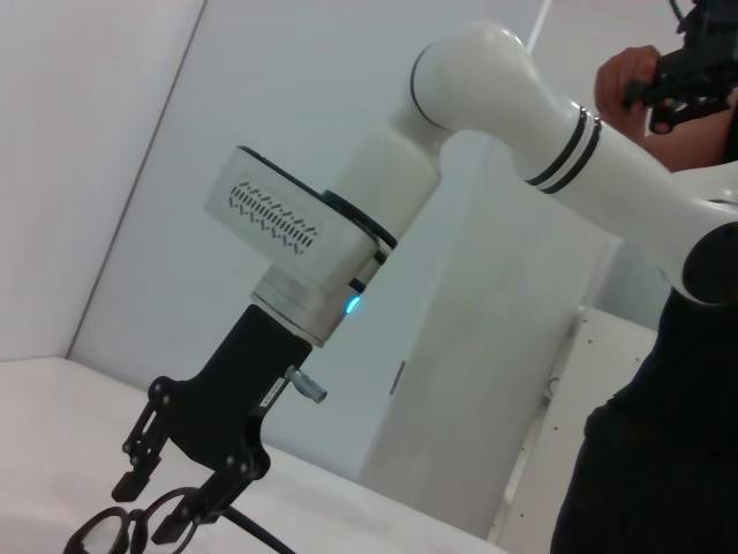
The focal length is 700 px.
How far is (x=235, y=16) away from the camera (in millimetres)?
864

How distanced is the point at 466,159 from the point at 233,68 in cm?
30.5

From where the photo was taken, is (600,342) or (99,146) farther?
(600,342)

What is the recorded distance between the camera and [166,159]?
0.869 meters

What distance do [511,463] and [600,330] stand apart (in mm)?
440

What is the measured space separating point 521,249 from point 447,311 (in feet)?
0.858

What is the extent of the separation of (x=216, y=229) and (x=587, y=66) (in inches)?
54.74

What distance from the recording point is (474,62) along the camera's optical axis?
1.289ft

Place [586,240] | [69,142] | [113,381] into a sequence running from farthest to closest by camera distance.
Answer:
[586,240], [113,381], [69,142]

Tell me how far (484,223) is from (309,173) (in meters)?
1.142

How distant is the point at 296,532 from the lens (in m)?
0.609

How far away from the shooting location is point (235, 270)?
85.9 centimetres

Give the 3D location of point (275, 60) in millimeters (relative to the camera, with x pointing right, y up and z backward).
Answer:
(-105, 268, -859)

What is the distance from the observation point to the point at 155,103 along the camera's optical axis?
84.5 cm

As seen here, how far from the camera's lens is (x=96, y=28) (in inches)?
27.32

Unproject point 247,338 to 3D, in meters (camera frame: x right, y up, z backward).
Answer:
(-0.067, -0.034, -0.412)

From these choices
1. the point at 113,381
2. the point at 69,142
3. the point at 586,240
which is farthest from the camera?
the point at 586,240

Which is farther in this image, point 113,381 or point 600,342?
point 600,342

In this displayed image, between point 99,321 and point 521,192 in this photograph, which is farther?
point 521,192

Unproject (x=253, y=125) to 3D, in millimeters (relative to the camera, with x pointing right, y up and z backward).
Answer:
(-132, 190, -861)

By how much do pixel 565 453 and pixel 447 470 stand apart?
322 millimetres

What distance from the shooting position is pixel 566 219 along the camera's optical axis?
191.1 centimetres

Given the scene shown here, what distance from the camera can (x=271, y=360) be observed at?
0.409 metres
